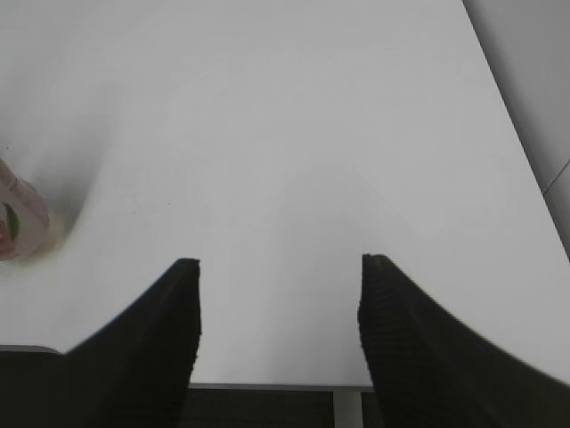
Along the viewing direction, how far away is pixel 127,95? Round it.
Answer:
Approximately 20 in
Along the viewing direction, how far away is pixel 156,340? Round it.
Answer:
Approximately 3 in
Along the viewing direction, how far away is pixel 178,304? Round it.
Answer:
Approximately 4 in
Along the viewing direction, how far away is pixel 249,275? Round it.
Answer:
Approximately 15 in
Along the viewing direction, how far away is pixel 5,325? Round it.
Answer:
Approximately 14 in
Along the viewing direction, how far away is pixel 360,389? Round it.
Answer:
Approximately 13 in
